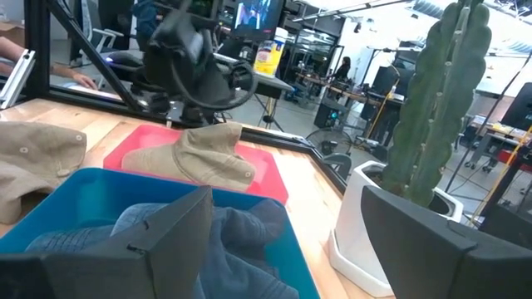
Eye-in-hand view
Q1. Depth estimate for the blue tray at (283, 248), please.
A1. 33.0 cm

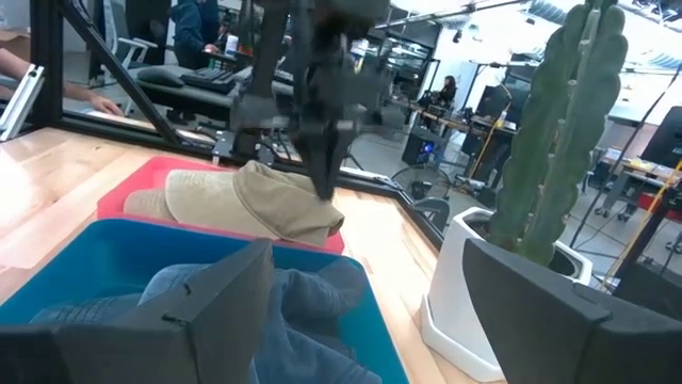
Q2. Depth estimate for the beige hat at (229, 203), please.
A2. 38.2 cm

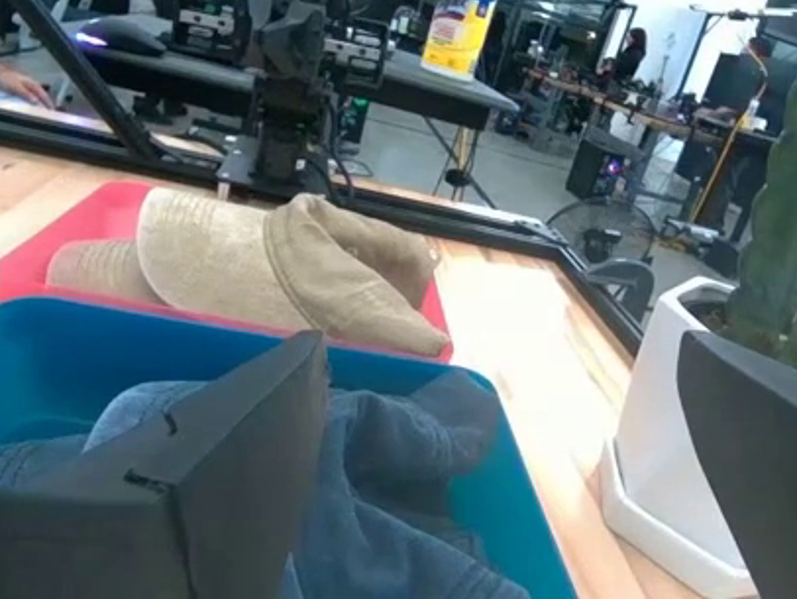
Q3. Depth estimate for the denim hat at (377, 464), please.
A3. 29.6 cm

